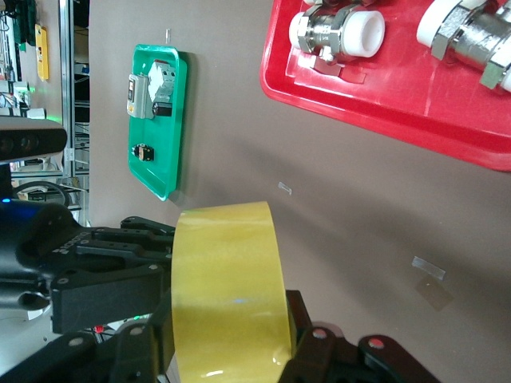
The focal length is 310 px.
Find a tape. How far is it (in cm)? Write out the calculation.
Position in the image: (229, 307)
Opposite edges: (173, 300), (284, 290)
Size in the image = √((284 − 173)² + (300 − 290)²) = 111 px
Actual size ≈ 4.8 cm
Depth = focal length × actual size ÷ size in the image = 310 × 4.8 ÷ 111 = 13.4 cm
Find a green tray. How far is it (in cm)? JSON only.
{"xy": [160, 132], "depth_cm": 74.7}
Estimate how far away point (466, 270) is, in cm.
28.3
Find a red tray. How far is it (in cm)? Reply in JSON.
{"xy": [416, 99], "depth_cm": 30.3}
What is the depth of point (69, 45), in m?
1.701
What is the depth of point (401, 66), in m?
0.311
